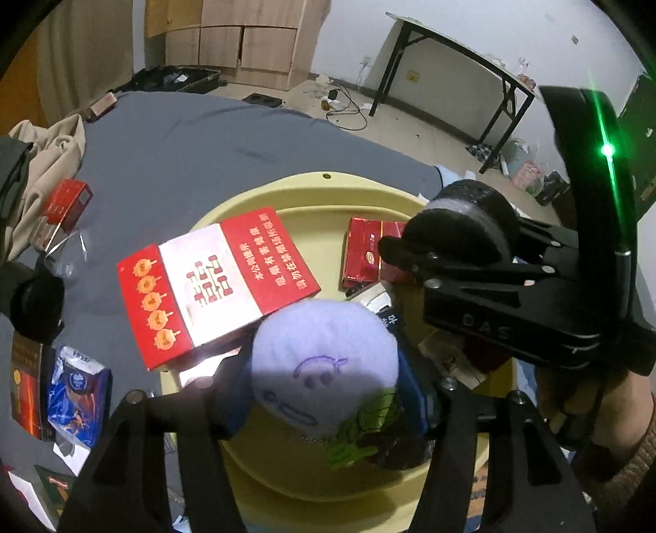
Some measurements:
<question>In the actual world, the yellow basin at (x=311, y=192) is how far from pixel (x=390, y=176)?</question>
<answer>approximately 115mm</answer>
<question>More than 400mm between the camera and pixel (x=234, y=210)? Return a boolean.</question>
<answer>false</answer>
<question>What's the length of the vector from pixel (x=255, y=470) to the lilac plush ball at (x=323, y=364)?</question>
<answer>approximately 91mm</answer>
